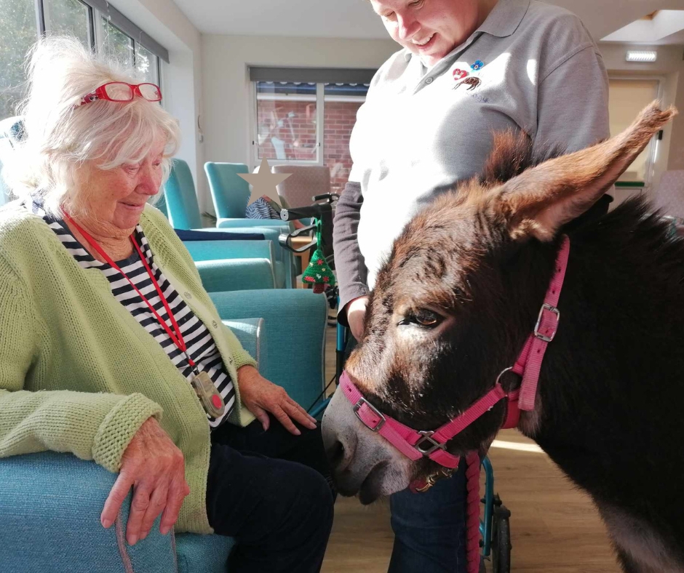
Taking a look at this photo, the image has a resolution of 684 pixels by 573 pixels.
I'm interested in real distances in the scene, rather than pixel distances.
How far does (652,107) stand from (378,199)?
60 cm

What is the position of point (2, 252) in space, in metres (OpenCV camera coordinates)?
(-0.65, -0.06, 0.99)

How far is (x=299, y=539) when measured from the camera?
1124mm

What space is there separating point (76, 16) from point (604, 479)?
5755 millimetres

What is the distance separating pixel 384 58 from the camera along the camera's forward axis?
866 centimetres

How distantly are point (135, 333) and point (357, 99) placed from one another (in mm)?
8652

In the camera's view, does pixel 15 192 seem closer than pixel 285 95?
Yes

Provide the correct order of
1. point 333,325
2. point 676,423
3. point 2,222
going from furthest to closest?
point 333,325
point 2,222
point 676,423

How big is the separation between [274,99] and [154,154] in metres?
8.27

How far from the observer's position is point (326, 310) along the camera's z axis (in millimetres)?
2070

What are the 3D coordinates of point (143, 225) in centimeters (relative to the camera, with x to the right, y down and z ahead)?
(-56, -17, 147)

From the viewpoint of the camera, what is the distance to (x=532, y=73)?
40.7 inches

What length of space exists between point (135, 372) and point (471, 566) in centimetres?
91

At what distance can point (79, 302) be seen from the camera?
106 centimetres

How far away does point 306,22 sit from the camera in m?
7.67

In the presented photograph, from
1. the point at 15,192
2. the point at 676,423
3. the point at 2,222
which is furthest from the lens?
the point at 15,192

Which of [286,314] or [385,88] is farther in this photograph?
[286,314]

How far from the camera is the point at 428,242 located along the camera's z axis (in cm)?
86

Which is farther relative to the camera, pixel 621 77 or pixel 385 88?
pixel 621 77

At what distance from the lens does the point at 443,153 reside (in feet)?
3.47

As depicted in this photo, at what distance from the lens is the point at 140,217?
1.39 m

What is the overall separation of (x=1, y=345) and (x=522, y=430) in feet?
3.09

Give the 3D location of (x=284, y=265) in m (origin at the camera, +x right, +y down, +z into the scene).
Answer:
(-0.46, -0.17, 4.13)
